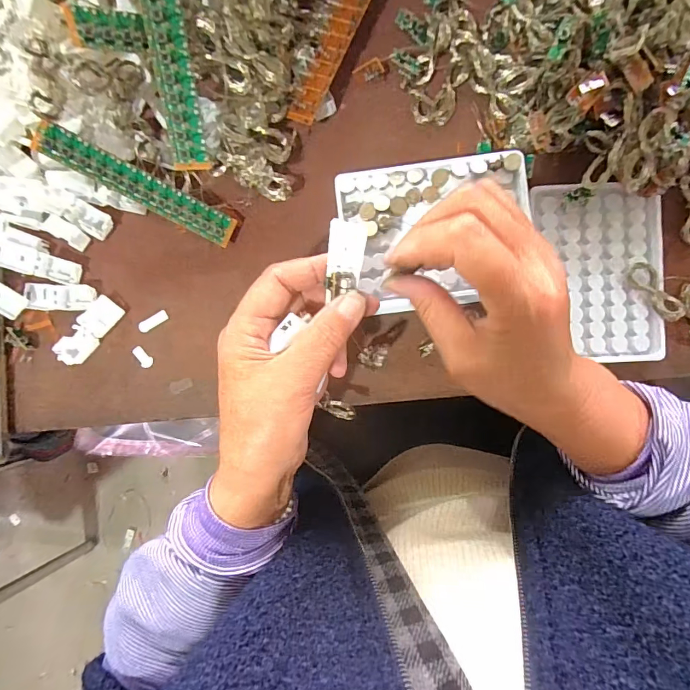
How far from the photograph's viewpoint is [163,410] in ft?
1.07

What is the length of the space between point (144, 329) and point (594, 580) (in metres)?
0.34

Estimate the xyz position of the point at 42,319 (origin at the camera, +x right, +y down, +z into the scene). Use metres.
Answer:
(-0.234, -0.018, 0.334)

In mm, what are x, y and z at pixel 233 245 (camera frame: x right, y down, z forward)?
(-84, -74, 325)

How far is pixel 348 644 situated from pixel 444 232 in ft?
0.68

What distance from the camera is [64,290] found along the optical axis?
0.33 m

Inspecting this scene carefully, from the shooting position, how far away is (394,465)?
1.409 ft

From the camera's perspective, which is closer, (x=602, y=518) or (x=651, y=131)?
(x=602, y=518)

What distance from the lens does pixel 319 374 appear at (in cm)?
23.1

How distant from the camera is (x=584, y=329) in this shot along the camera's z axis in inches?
11.80

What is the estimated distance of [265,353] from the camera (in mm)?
236

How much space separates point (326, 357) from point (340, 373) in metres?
0.03

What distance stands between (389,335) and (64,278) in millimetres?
249

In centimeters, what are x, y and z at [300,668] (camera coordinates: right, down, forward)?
(-2.1, 15.9, 19.1)

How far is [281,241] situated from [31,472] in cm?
115.6

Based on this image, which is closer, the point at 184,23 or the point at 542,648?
the point at 542,648

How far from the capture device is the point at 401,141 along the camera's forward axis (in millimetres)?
325

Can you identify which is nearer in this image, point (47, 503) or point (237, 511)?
point (237, 511)

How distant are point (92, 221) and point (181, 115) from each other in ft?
0.38

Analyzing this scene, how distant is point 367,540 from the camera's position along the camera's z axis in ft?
0.92

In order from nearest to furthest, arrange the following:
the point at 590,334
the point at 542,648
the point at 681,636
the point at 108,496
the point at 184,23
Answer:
the point at 681,636 < the point at 542,648 < the point at 184,23 < the point at 590,334 < the point at 108,496

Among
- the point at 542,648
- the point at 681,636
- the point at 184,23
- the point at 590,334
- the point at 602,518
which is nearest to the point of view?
the point at 681,636

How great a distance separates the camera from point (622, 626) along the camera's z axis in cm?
17.9
